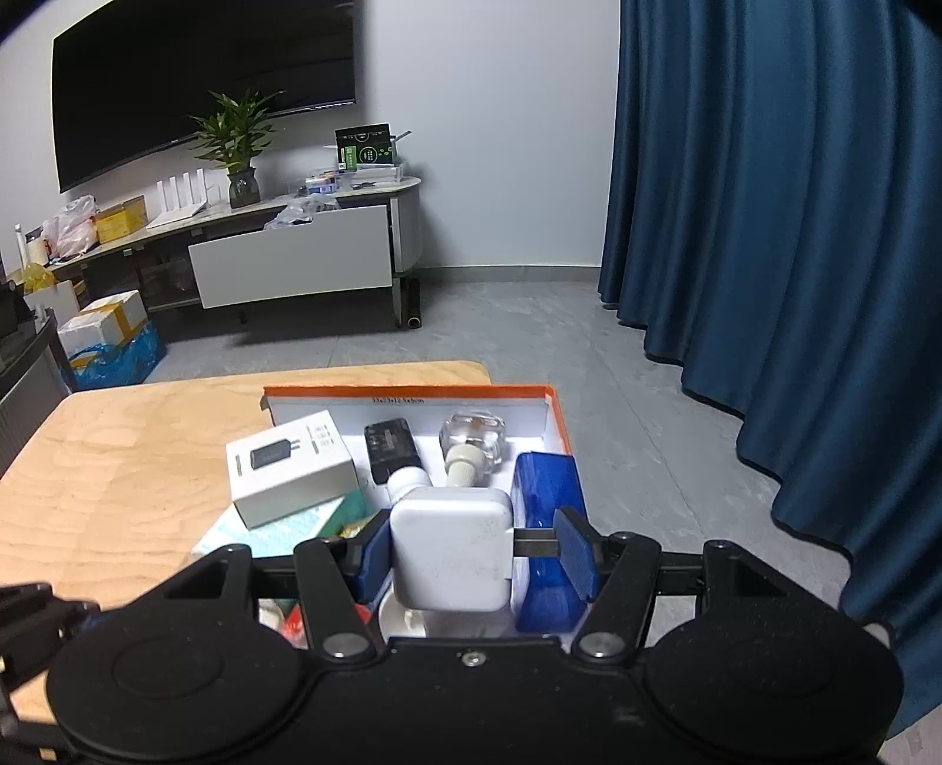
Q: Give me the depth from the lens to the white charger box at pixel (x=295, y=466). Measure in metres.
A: 0.220 metres
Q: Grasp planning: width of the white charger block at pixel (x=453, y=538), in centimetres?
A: 3.3 centimetres
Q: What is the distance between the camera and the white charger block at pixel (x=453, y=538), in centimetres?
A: 11.5 centimetres
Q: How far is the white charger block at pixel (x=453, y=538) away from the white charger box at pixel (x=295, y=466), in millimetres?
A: 138 millimetres
